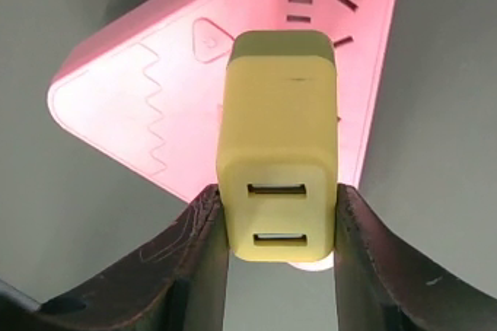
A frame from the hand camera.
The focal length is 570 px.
<question>What horizontal direction, left or right, takes the loose yellow block @ x=277, y=145 to the pink triangular socket in this picture?</question>
<answer>left</answer>
<question>Please say whether the loose yellow block @ x=277, y=145 is too wide for gripper fingers that open to 40mm.</question>
<answer>no</answer>
<question>Toward the pink triangular socket, does the loose yellow block @ x=277, y=145 need to move up or down in the image?</question>
<answer>up</answer>
